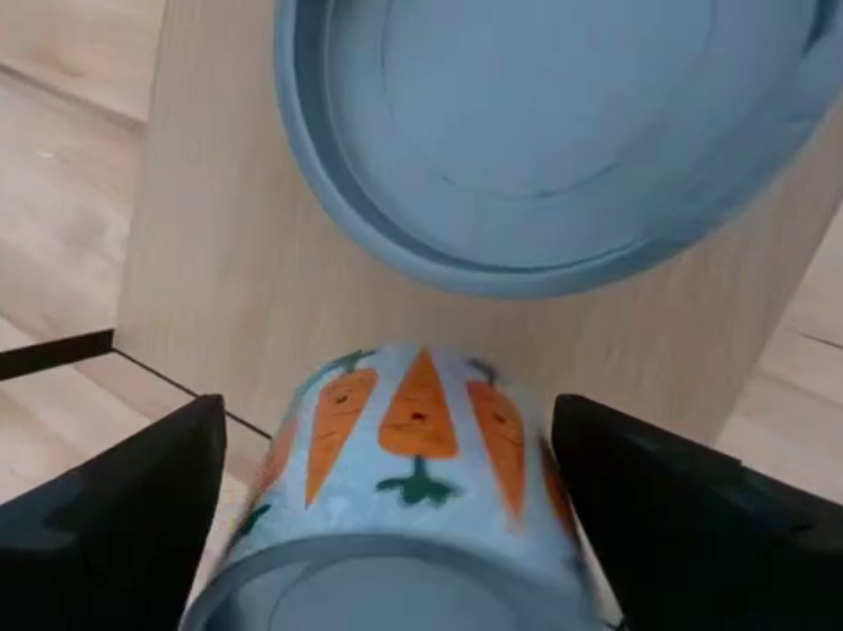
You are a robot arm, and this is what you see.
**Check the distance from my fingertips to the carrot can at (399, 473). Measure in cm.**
3.5

